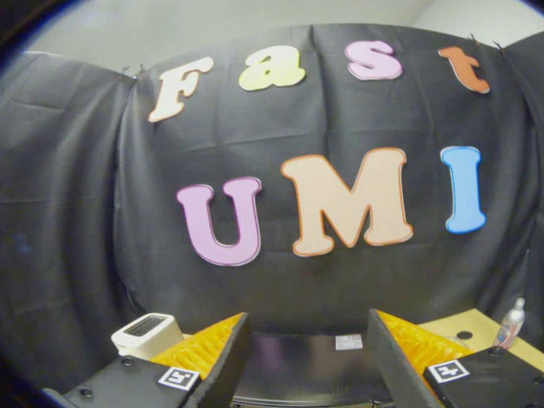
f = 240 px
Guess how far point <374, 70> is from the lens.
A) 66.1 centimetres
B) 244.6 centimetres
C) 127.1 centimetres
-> A)
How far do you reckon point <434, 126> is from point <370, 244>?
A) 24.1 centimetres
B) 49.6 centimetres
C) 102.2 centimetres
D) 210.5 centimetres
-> B)
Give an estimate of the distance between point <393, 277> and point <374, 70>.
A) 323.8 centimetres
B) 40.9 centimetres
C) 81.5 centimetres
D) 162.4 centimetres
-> C)
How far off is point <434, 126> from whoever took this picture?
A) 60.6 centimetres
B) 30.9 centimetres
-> A)
